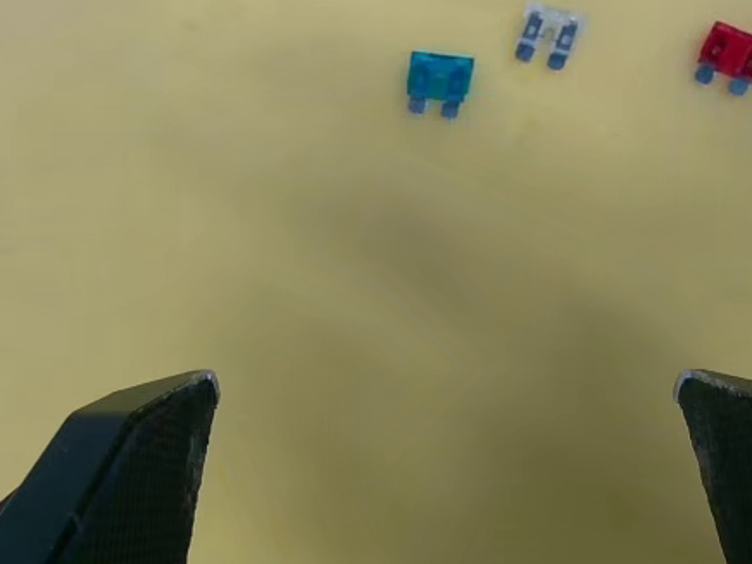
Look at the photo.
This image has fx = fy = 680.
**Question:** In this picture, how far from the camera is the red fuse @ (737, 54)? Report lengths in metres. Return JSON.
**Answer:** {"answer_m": 0.185}

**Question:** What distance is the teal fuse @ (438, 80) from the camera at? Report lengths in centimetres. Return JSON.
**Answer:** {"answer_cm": 19.3}

